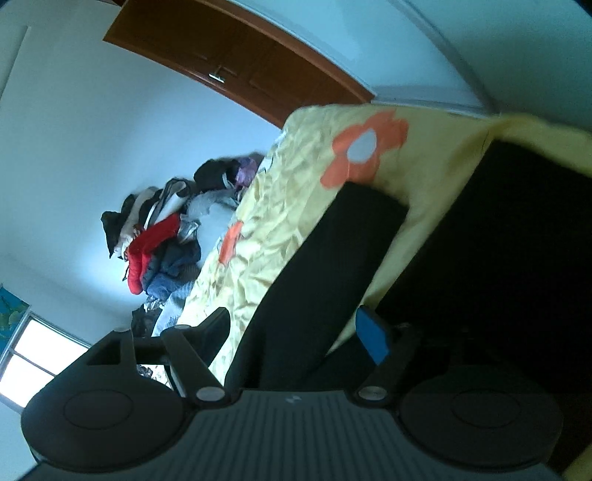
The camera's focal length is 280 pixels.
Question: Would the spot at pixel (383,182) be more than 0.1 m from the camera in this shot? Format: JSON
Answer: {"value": true}

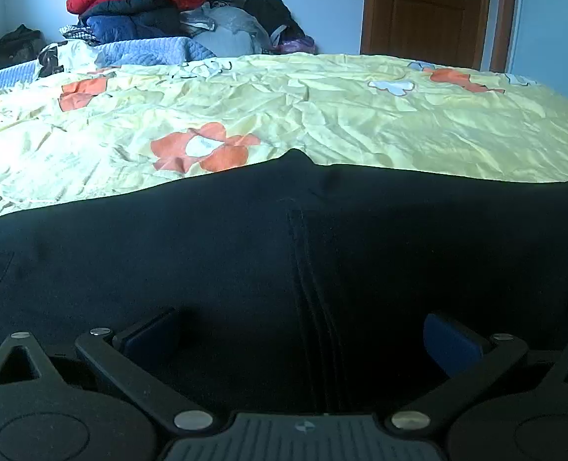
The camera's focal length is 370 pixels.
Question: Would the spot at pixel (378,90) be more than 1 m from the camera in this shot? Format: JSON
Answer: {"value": false}

